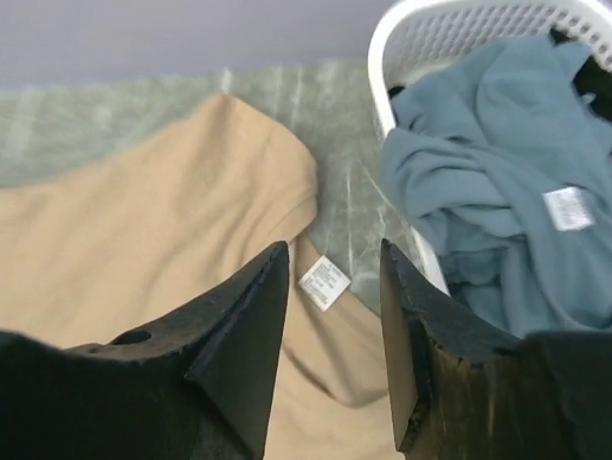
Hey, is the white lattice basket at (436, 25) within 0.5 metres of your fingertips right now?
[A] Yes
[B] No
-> A
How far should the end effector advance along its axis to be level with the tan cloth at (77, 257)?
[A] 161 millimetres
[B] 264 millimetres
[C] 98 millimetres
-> C
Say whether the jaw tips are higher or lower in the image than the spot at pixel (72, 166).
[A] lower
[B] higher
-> A
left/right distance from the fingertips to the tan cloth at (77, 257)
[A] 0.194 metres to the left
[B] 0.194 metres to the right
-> A
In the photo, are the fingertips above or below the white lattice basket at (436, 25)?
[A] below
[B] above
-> A
